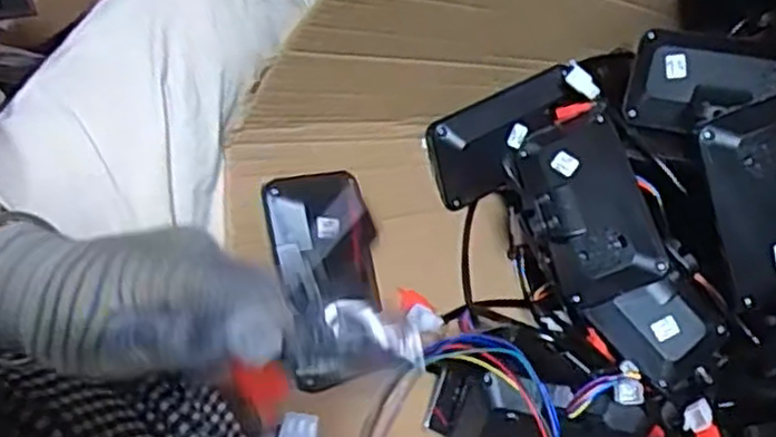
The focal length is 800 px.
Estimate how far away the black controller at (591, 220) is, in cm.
69.1
